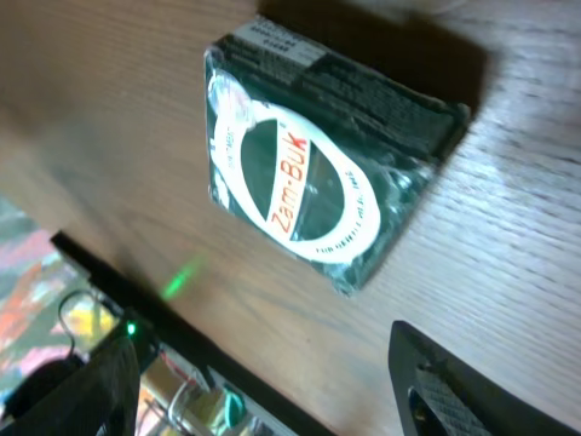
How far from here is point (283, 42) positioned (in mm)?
98

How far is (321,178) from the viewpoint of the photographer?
94 millimetres

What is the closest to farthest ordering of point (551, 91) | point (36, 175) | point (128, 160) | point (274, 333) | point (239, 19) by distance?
1. point (551, 91)
2. point (239, 19)
3. point (128, 160)
4. point (274, 333)
5. point (36, 175)

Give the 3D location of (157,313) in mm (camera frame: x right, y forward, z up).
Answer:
(-158, 453, -113)

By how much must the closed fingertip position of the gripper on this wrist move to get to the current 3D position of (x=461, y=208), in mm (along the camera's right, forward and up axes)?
(57, 19, 37)

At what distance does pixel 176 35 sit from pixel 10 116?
26.4 cm

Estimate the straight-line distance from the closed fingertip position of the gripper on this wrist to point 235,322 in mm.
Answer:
223

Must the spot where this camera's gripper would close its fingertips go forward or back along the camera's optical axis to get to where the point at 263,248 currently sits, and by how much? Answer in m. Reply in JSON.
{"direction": "forward", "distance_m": 0.105}

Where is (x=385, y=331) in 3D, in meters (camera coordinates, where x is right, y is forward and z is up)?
(0.042, 0.183, -0.051)

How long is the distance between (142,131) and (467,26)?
15.4 cm

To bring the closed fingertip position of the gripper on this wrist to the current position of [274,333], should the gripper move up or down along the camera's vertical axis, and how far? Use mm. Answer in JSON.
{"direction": "down", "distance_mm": 46}

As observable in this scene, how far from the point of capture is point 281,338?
0.896 ft

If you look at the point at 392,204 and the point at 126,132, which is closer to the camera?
the point at 392,204

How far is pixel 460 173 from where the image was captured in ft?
0.348

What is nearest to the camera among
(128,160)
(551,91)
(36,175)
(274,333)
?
(551,91)

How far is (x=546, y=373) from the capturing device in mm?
140

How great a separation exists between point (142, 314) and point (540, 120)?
455mm

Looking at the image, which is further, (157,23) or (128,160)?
(128,160)

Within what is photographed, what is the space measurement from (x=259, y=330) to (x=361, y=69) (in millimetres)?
228

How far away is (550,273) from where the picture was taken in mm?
112

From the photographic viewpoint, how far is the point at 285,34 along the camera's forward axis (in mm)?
100

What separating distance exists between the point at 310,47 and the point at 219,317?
10.76 inches

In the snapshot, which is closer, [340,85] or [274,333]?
[340,85]

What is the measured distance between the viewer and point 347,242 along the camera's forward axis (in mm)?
102

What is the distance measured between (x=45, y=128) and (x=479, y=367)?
0.307 metres

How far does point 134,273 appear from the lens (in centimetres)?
41.0

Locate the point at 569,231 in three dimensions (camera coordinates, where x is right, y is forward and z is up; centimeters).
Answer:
(6.6, 10.0, -0.3)
